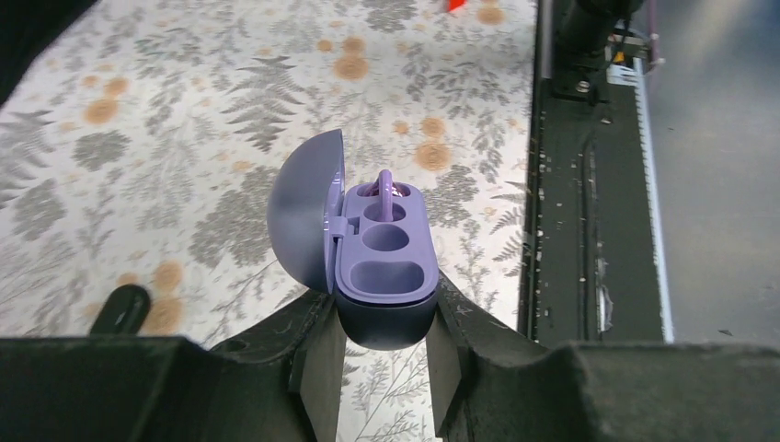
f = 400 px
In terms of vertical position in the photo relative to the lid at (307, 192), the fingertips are further down.
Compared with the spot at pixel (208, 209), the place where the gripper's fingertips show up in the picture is lower.
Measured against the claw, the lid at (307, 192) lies left.
